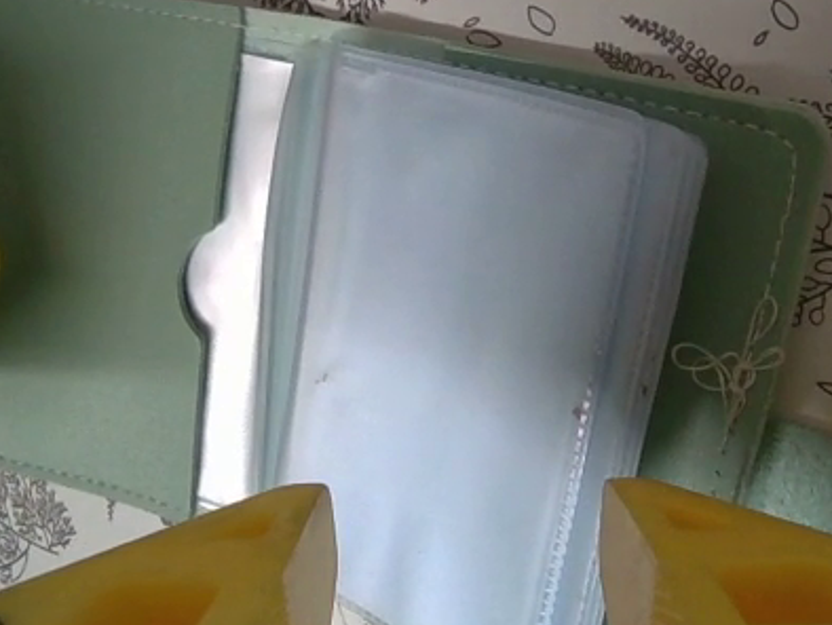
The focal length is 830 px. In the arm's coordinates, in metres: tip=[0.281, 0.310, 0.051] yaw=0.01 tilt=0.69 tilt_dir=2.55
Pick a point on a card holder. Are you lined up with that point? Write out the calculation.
Card holder: at (478, 245)
Where the gripper would land if lowered straight down: (591, 433)
Offset right in the image ≈ -0.018 m
Offset up in the image ≈ 0.026 m
Image right, in the arm's axes = (cos(yaw), sin(yaw)) = (cos(0.01), sin(0.01)) = (1.000, 0.010)
Image up, in the arm's axes = (-sin(yaw), cos(yaw)) = (-0.010, 1.000)
Move = offset right × image right + offset up × image up = -0.018 × (1.000, 0.010) + 0.026 × (-0.010, 1.000) = (-0.018, 0.026) m
New position = tip + move = (0.281, 0.310) + (-0.018, 0.026) = (0.263, 0.336) m
Length of the move = √((-0.018)² + 0.026²) = 0.032 m
Lined up (within 0.02 m)? 0.032 ≥ 0.02, so no
